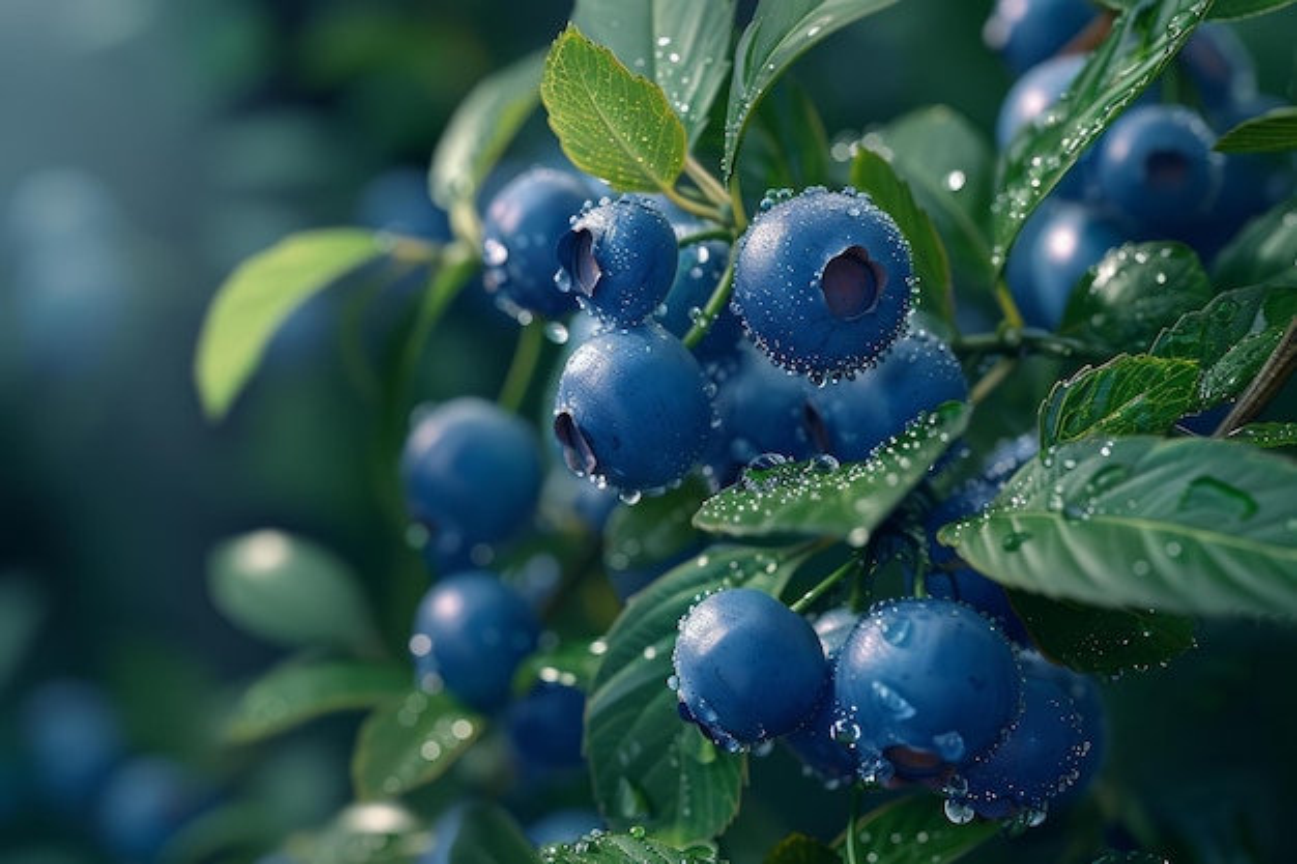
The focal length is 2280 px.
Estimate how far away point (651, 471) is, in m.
0.19
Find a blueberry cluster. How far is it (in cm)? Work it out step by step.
Position in the image: (894, 697)
Edges: (678, 647), (1101, 746)
Size in pixels = sqrt((1101 - 678)^2 + (746 - 647)^2) = 434 px
Actual size: about 3.4 cm
Depth = focal length * actual size / size in pixels = 2280 * 3.4 / 434 = 17.9 cm
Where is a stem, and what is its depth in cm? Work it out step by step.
Position in the image: (523, 365)
Edges: (506, 409), (537, 322)
Size in pixels = sqrt((537 - 506)^2 + (409 - 322)^2) = 92 px
Actual size: about 1.0 cm
Depth = focal length * actual size / size in pixels = 2280 * 1.0 / 92 = 24.8 cm
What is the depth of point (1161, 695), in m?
0.25
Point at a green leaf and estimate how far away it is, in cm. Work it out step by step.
Position in the image: (649, 717)
Edges: (643, 827), (697, 558)
Size in pixels = sqrt((697 - 643)^2 + (827 - 558)^2) = 274 px
Actual size: about 2.4 cm
Depth = focal length * actual size / size in pixels = 2280 * 2.4 / 274 = 20.0 cm
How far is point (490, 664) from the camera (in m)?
0.24
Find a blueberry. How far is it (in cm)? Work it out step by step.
Position in the image: (823, 282)
Edges: (811, 189), (836, 378)
Size in pixels = sqrt((836 - 811)^2 + (378 - 189)^2) = 191 px
Actual size: about 1.5 cm
Depth = focal length * actual size / size in pixels = 2280 * 1.5 / 191 = 17.9 cm
